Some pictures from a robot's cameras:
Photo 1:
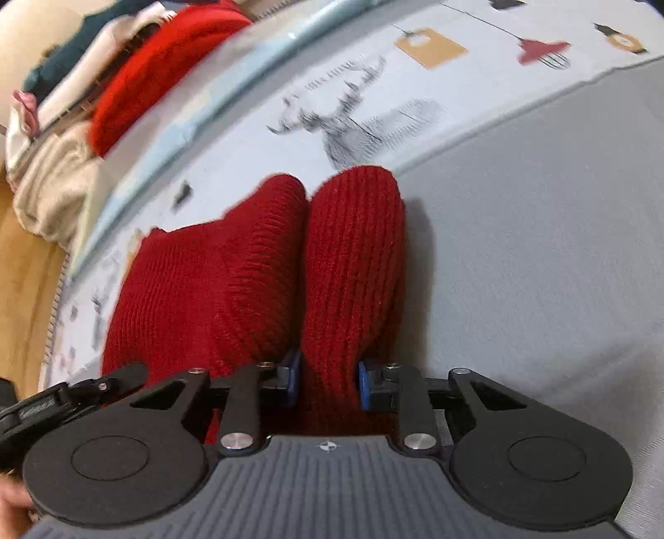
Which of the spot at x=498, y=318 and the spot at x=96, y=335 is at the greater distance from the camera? spot at x=96, y=335
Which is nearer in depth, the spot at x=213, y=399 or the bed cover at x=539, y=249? spot at x=213, y=399
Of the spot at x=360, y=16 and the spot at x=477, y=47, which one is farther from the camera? spot at x=360, y=16
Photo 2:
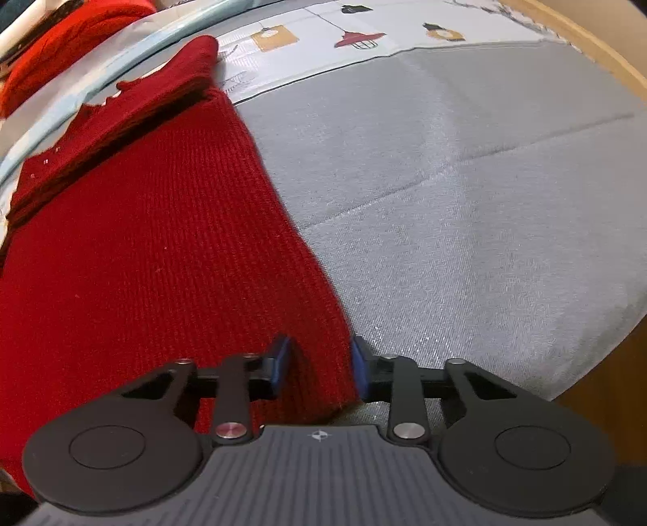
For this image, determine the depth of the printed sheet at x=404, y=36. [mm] 319
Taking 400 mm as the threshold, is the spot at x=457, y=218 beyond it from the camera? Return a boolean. false
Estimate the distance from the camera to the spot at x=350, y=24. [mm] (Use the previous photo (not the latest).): 431
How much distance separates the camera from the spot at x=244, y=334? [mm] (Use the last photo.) 157
